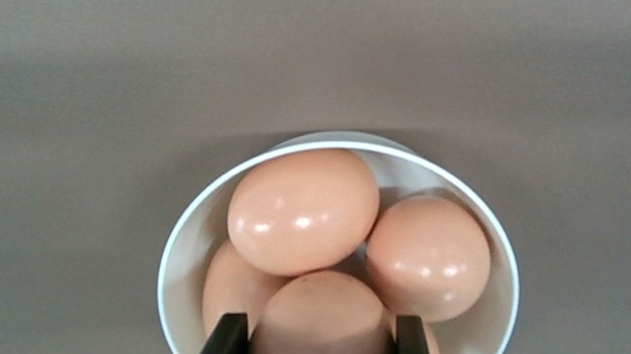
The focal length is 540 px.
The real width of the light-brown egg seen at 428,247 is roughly 4.0 cm.
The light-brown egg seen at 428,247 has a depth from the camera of 17.3 cm.
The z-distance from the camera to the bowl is 19.0 cm.
